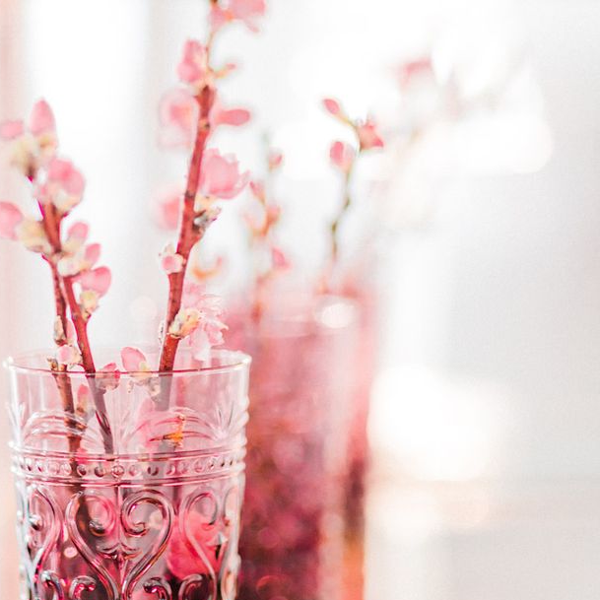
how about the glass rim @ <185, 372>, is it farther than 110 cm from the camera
Nope.
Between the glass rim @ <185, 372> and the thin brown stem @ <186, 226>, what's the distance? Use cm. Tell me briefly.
5.0 cm or so.
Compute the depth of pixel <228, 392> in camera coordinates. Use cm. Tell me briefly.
Estimated at 58.0 cm.
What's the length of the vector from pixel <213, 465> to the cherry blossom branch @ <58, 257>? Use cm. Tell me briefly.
I get 9.4 cm.
